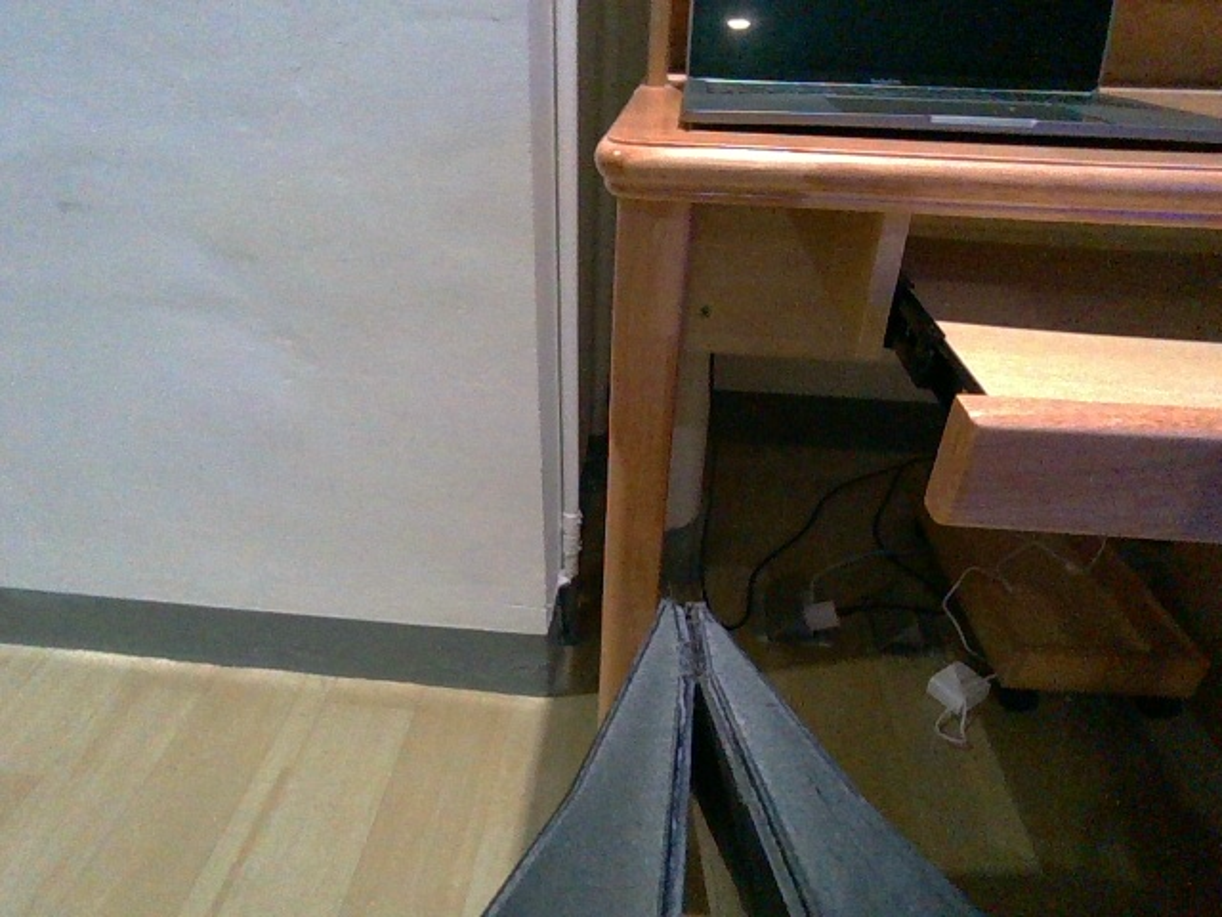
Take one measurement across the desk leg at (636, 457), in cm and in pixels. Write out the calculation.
Physical size ≈ 3.6 cm
Endpoints: (610, 456), (669, 459)
Size in pixels = √((669 - 610)² + (459 - 456)²) = 59 px
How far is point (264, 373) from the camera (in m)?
0.81
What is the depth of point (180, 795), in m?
0.91
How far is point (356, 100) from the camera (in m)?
0.66
